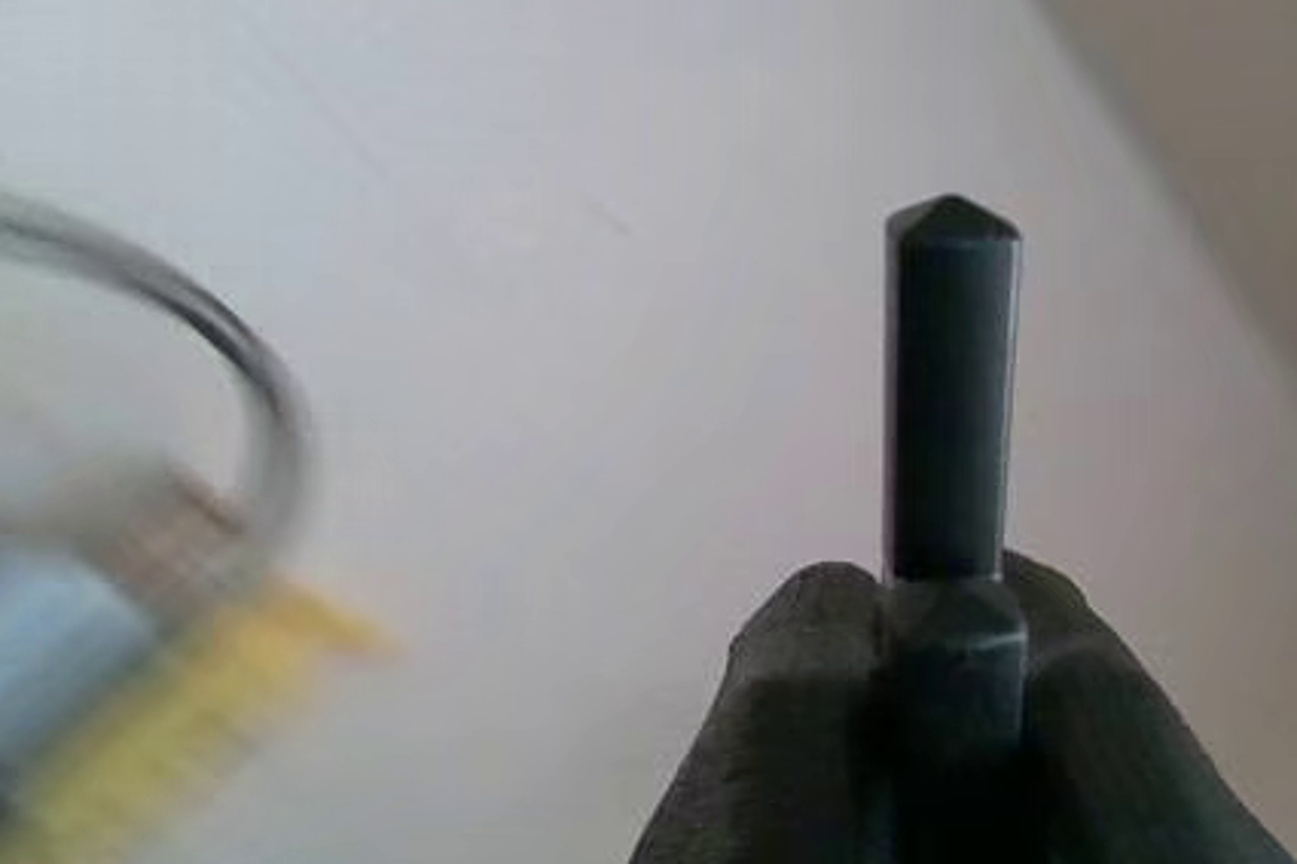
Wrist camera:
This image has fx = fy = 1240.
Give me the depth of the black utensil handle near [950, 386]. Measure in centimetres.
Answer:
7.6 cm
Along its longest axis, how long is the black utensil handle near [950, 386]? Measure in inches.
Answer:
0.9 in
